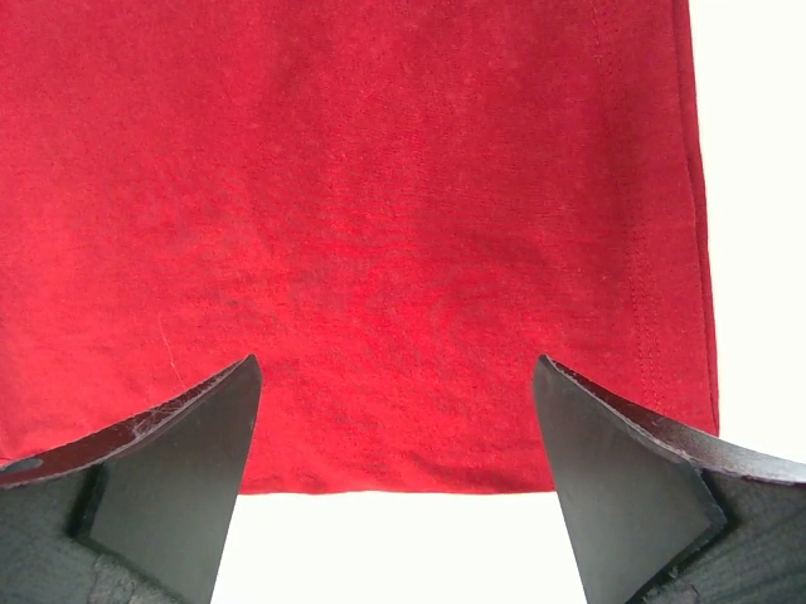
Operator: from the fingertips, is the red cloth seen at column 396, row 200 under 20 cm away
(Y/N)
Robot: Y
